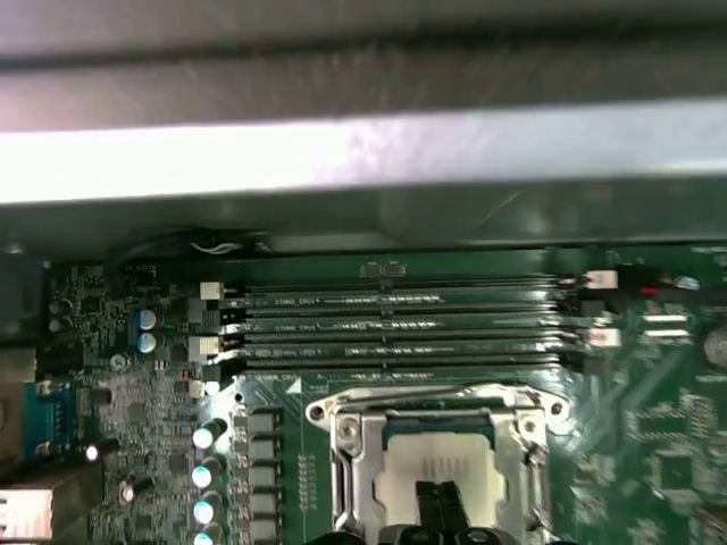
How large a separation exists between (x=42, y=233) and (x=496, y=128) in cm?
13.9

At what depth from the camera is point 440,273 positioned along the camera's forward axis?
0.179 metres

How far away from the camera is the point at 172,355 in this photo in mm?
184

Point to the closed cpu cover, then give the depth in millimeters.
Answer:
(437, 426), 172 millimeters

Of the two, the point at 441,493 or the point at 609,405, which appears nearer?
the point at 441,493

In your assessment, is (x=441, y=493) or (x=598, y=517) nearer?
(x=441, y=493)

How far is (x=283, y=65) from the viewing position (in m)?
0.032

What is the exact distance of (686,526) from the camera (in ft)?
0.564

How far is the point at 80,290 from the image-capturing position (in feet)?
0.614

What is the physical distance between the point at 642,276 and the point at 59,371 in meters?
0.221

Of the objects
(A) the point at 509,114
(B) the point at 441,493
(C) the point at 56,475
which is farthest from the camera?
(C) the point at 56,475

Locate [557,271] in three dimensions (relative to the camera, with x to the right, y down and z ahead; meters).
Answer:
(0.076, -0.002, 0.176)

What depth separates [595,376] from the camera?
176 mm

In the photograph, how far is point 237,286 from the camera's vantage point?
18.1 centimetres

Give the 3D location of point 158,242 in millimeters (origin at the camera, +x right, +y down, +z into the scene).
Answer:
(-67, -12, 146)

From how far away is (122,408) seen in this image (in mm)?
184

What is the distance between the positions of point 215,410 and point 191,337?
0.032m

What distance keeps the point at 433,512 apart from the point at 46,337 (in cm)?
16.4
